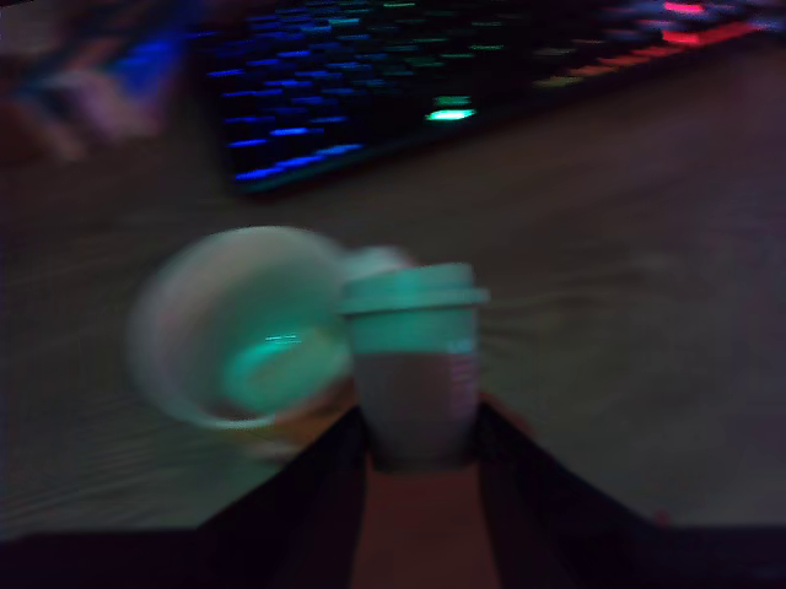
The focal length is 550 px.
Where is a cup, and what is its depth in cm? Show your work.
Pixel: (410, 318)
Opposite edges: (410, 269), (438, 467)
Span in the image = √((438 − 410)² + (467 − 269)²) = 200 px
Physical span ≈ 4.1 cm
Depth = focal length × physical span ÷ span in the image = 550 × 4.1 ÷ 200 = 11.3 cm
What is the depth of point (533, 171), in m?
0.337
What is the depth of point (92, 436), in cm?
26.6
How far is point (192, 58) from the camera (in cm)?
36.4
